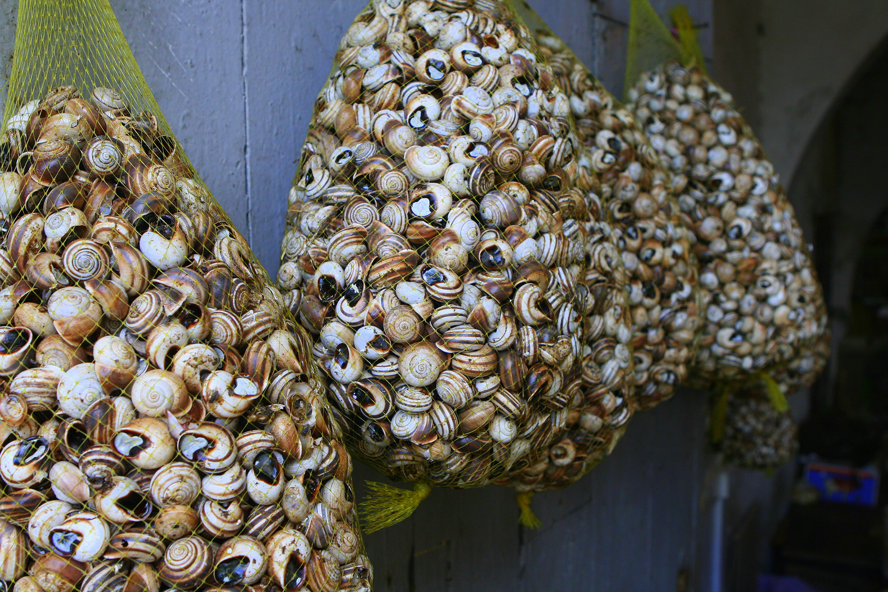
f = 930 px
Question: Is the brown striped snail shell at pixel (144, 443) less than 200 millimetres out from the lens? (Y/N)
Answer: N

Question: Identify whichever of the net knot at pixel (391, 504) and the mesh bag of snails at pixel (756, 428) lies farther from the camera.
Answer: mesh bag of snails

Question: How far away from the viewer does the surface at (600, 26) sit (mm)? Leave out the unit.
Answer: 903

